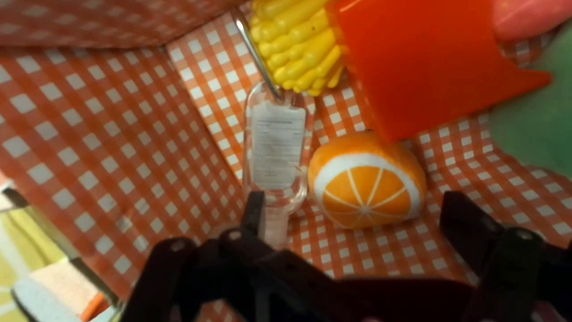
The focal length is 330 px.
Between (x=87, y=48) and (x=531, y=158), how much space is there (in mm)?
200

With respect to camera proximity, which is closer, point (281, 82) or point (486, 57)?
point (486, 57)

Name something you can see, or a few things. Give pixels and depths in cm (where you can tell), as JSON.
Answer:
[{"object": "red container", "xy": [429, 63], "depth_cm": 12.8}, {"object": "orange plush toy", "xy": [366, 187], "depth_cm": 16.1}, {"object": "red-and-white checked basket", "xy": [89, 133], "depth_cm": 12.8}, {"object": "clear bottle", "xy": [278, 147]}]

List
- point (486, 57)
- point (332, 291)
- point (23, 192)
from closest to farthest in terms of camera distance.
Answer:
point (332, 291) → point (23, 192) → point (486, 57)

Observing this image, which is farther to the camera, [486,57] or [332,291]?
[486,57]

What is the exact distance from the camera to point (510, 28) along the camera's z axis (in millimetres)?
122

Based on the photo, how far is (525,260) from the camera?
0.10 m

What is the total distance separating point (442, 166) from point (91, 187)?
0.18 meters

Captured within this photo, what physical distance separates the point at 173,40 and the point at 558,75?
17.4cm

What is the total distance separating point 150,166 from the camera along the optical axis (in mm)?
151

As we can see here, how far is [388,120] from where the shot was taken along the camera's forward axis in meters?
0.14

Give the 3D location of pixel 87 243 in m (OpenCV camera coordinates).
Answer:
(-0.072, 0.029, 0.117)

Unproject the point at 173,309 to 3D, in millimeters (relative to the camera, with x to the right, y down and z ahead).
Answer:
(-29, 38, 83)

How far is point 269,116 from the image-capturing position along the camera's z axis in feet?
0.57

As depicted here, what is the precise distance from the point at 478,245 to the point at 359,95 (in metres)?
0.08

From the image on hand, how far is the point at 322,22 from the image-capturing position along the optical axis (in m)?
0.14

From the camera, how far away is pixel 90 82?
0.437ft

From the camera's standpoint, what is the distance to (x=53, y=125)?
0.381ft
